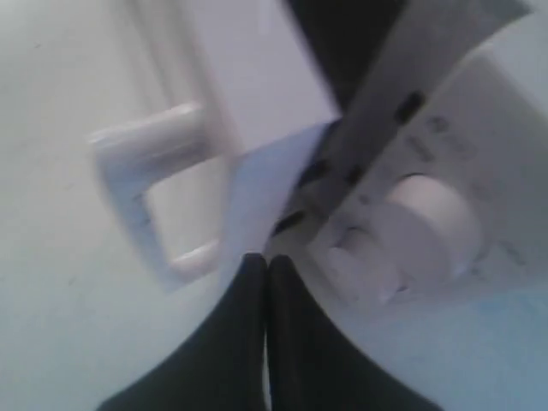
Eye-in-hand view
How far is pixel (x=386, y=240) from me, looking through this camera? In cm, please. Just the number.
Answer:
17.8
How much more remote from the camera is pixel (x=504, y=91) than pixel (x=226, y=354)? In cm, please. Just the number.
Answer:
4.2
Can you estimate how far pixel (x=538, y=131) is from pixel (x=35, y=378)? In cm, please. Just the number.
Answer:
34.4
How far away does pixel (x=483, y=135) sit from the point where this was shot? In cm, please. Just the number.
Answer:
12.4
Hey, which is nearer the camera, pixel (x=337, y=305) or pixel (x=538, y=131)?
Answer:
pixel (x=538, y=131)
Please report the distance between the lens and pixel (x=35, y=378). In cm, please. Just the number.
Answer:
30.5
